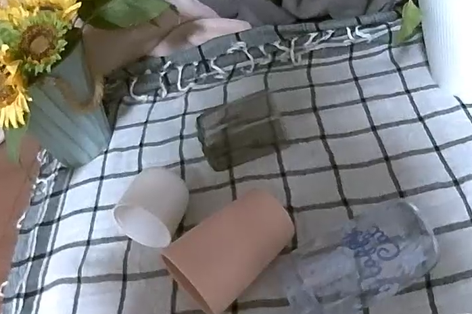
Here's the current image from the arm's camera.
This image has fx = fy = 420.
Which of the blue vase or the paper cup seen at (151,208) would a wiper moving upward from the image's bottom border reach sooner?
Answer: the paper cup
Which appears later when sweeping across the photo from right to left, the paper cup or the blue vase?
Answer: the blue vase
Starting above the blue vase, does the gripper need to move right in the image to reach the paper cup?
Answer: yes
